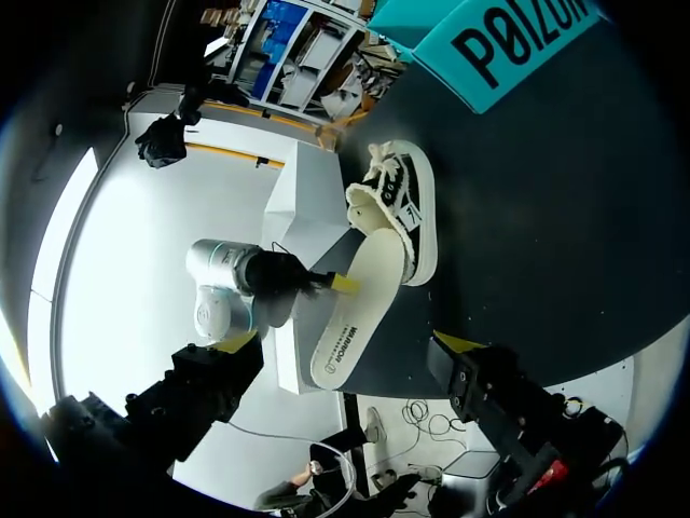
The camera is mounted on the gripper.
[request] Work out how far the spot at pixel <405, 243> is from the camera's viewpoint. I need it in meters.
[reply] 0.302 meters
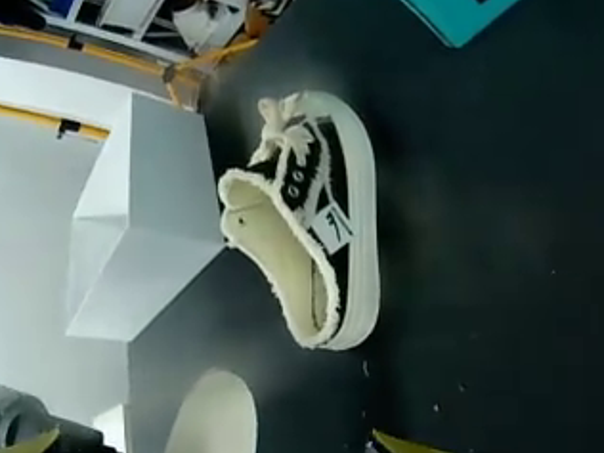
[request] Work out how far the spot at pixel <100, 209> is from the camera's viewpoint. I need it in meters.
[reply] 0.805 meters
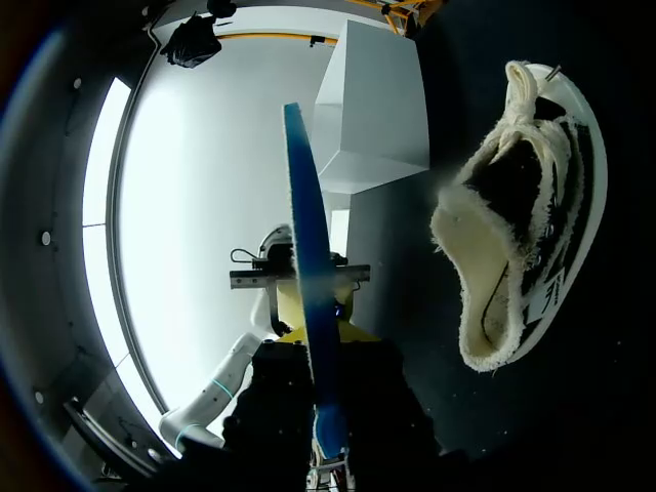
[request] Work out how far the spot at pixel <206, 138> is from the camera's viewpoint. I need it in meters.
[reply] 1.230 meters
